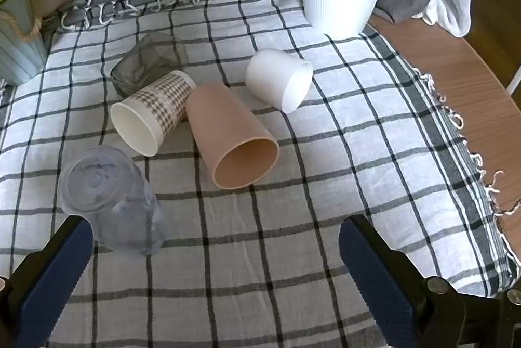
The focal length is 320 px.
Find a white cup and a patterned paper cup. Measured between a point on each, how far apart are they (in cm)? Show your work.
White cup: pixel (278, 80), depth ≈ 36.1 cm
Patterned paper cup: pixel (153, 111), depth ≈ 34.3 cm
Offset across the image ≈ 14.4 cm
Depth offset = 36.1 - 34.3 = 1.8 cm
Straight-line distance = √(offset across the image² + depth offset²) = √(14.4² + 1.8²) = 14.5 cm
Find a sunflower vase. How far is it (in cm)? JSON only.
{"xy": [2, 31], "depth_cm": 40.4}
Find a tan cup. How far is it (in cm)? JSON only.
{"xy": [231, 140], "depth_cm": 30.0}
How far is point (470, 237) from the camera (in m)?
0.26
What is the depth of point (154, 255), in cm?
30.8
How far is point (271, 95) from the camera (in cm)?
37.2
